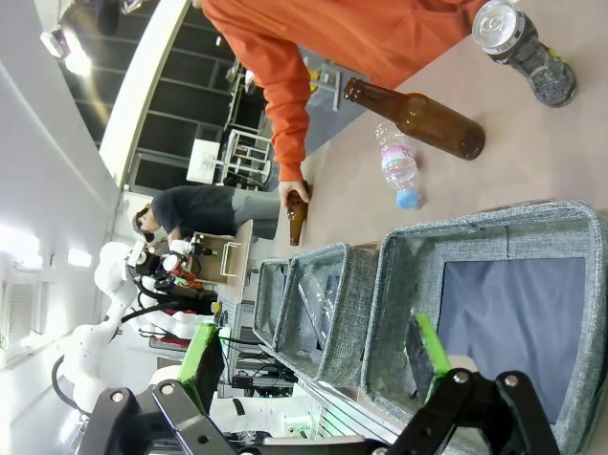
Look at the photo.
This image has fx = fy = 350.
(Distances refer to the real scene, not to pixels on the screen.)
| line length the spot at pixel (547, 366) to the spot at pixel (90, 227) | 4.97 m |
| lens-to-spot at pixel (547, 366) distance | 0.25 m |
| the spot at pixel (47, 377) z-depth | 2.70 m |
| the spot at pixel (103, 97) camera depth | 5.15 m |
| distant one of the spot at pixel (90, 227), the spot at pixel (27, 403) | the spot at pixel (90, 227) |
